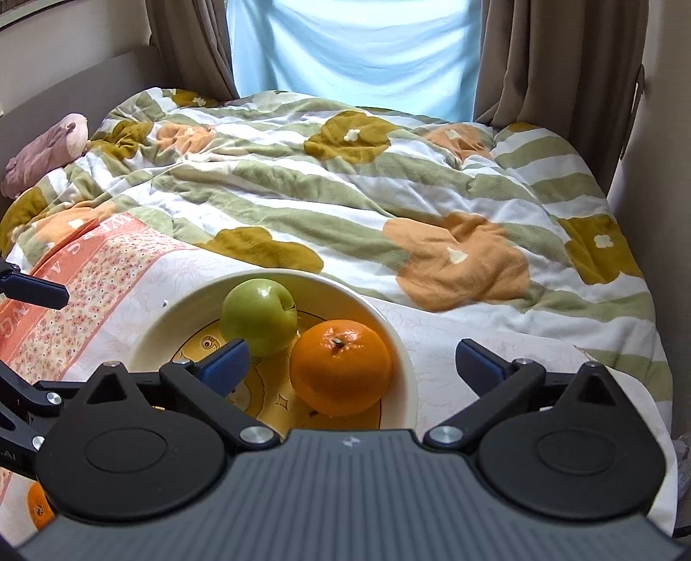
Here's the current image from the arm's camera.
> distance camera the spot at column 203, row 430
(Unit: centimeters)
5.5 centimeters
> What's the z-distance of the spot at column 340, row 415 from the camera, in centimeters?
17.9 centimeters
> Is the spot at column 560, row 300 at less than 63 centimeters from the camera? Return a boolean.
True
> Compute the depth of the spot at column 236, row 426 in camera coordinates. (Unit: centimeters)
6.0 centimeters
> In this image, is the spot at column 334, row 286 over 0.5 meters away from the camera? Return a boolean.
False
